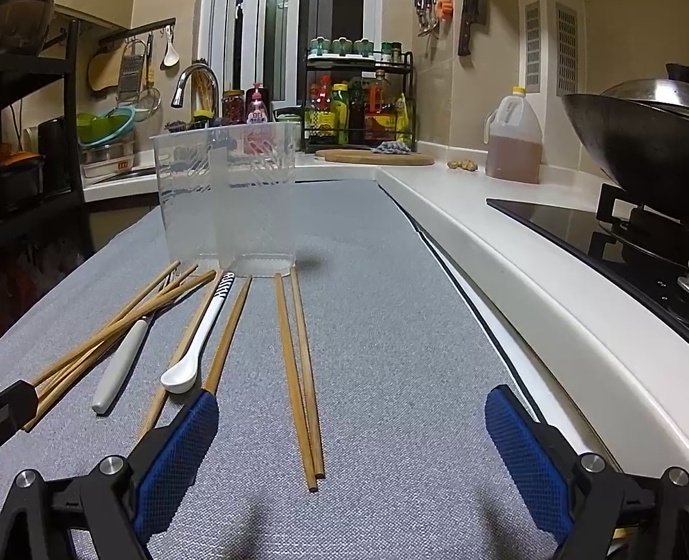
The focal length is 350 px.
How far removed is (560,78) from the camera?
696 millimetres

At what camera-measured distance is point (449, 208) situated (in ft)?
1.366

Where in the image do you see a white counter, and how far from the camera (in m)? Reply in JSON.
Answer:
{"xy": [551, 296], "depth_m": 0.199}

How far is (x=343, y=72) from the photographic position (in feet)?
3.804

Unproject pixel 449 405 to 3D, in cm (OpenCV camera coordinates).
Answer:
(6.2, 7.4, 19.1)

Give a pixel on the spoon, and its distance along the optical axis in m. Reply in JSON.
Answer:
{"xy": [198, 341], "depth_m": 0.236}

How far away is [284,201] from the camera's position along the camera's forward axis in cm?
32.7

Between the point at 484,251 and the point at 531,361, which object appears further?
the point at 484,251

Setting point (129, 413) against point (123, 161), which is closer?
point (129, 413)

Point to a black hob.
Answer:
[665, 267]

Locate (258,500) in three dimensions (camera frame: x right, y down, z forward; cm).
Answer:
(-4.0, 9.9, 13.2)

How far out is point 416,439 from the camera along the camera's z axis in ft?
0.551

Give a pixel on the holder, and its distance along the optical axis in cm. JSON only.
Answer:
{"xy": [223, 205], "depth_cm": 32.6}

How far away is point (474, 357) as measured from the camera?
232 mm

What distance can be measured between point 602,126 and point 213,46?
1.517 metres

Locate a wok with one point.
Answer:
[671, 153]

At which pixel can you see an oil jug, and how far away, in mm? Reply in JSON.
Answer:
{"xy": [514, 139], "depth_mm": 733}

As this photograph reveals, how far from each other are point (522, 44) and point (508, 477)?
1103mm

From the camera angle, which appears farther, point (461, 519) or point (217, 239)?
point (217, 239)

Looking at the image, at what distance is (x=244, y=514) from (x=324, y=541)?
1.48 inches

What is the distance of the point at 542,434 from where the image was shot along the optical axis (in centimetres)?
7.9

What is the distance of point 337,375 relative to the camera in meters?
0.218

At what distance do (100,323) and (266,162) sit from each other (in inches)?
8.47
